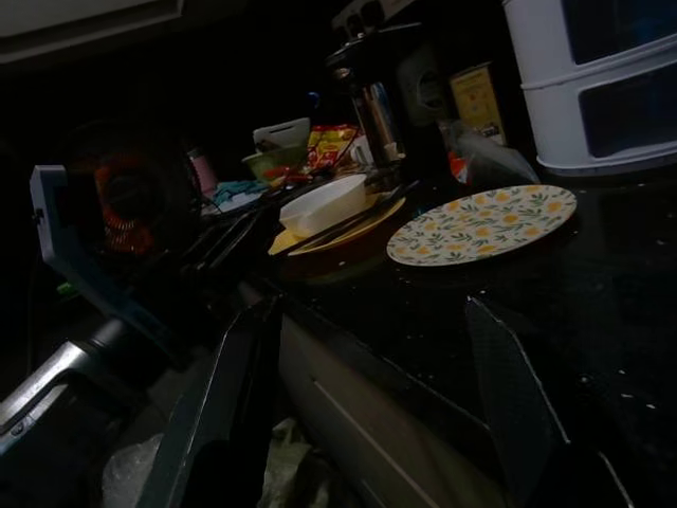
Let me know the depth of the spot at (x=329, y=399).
Approx. 28.4 inches.
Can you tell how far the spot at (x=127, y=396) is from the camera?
Approx. 9.0 inches.
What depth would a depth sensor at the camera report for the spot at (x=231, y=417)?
Approx. 2.7 inches.
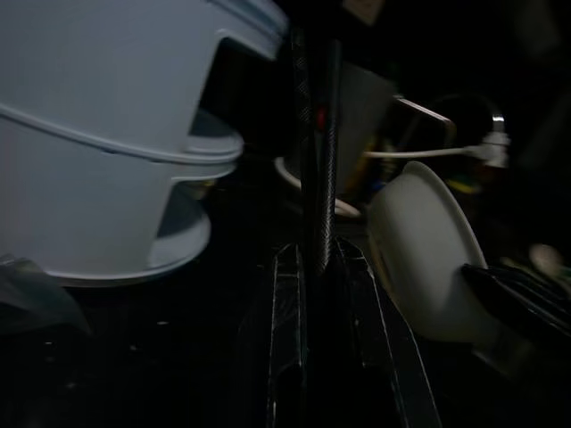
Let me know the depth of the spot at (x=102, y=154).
Approx. 8.6 inches.
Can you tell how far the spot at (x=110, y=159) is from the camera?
Approx. 8.7 inches.
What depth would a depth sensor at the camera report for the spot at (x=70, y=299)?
Approx. 9.4 inches.
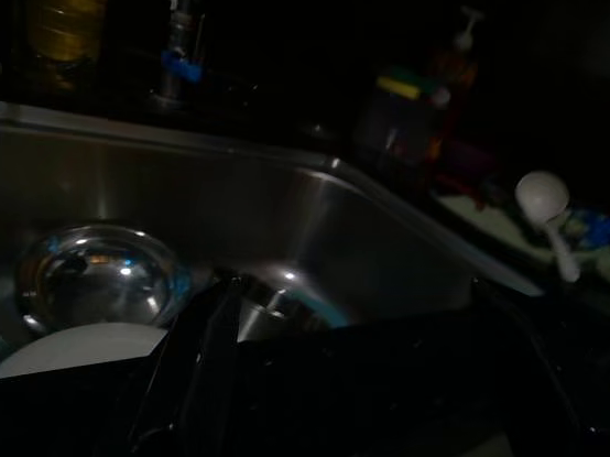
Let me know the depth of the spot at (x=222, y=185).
Approx. 22.6 inches.
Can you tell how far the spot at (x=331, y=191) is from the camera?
Approx. 24.6 inches.
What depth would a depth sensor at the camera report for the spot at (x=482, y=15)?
Approx. 29.2 inches.
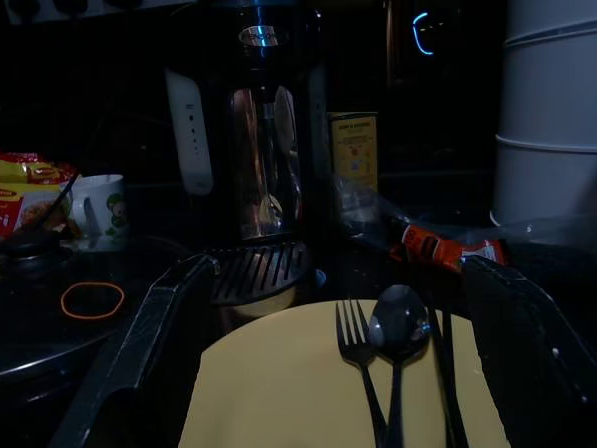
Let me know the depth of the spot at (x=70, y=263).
Approx. 15.6 inches.
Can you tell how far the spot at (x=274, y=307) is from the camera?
Approx. 12.5 inches.
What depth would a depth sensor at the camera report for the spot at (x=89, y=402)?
Approx. 2.4 inches.
